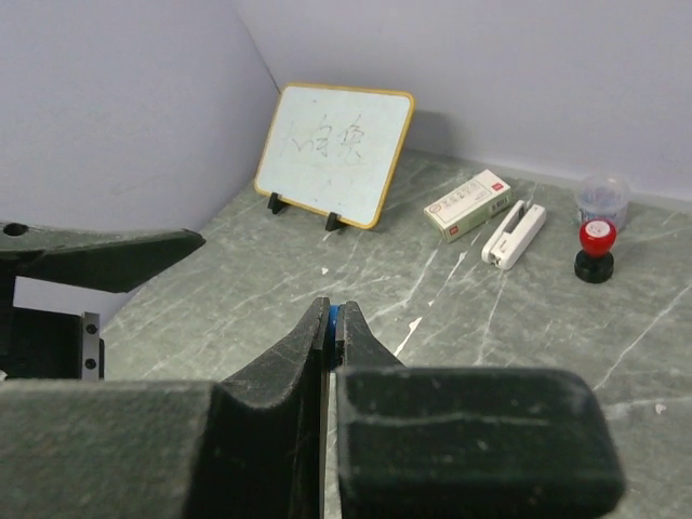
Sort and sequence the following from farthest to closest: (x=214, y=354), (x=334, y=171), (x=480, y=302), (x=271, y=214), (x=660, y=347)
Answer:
(x=271, y=214), (x=334, y=171), (x=214, y=354), (x=480, y=302), (x=660, y=347)

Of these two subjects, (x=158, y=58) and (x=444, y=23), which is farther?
(x=158, y=58)

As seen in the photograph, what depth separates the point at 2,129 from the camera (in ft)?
1.93

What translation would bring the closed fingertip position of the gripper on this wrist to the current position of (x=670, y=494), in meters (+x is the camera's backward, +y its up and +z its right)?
(-0.206, -0.184, 0.270)

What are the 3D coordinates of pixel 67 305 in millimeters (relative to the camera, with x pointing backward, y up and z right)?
(-716, -83, -488)

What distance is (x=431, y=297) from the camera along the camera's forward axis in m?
0.56

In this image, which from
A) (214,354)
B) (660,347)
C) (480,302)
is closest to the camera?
(660,347)

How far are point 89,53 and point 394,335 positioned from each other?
24.28 inches

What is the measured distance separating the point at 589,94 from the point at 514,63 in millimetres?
101

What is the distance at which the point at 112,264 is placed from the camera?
0.693ft

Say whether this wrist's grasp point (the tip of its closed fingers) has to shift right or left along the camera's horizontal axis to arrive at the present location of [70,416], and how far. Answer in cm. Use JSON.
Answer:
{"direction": "left", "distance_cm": 1.8}

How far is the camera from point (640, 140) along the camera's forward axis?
1.700 feet

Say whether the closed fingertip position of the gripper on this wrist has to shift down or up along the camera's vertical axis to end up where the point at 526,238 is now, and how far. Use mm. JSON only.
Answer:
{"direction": "up", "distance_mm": 40}

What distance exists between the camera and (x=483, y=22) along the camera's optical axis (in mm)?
527

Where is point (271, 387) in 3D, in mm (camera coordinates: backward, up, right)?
(-72, -22, -14)

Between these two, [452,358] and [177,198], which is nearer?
[452,358]

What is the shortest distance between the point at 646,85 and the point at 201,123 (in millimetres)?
703

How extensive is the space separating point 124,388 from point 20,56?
29.86 inches

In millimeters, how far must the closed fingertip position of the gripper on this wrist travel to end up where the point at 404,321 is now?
413

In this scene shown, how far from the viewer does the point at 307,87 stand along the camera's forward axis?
2.481 ft

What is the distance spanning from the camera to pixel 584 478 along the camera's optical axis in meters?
0.03

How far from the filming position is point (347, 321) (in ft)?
0.38

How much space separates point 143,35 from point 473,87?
1.747 ft

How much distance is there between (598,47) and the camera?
0.47 meters

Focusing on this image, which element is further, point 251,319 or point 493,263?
point 251,319

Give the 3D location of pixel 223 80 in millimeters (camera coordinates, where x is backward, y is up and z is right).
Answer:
(-811, 338, -251)

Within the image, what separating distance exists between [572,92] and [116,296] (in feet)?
2.60
